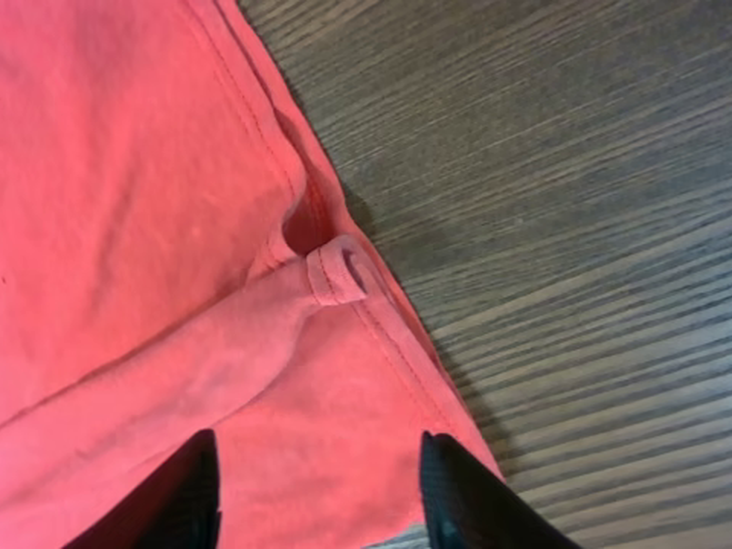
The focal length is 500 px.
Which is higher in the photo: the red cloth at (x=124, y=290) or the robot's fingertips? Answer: the red cloth at (x=124, y=290)
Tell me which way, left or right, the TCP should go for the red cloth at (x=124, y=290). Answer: left
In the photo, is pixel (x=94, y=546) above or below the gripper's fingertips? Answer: below
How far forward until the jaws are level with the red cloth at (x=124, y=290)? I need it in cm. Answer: 13.5
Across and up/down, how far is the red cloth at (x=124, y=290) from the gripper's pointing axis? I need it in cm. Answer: 9.8 to the left / 3.3 down
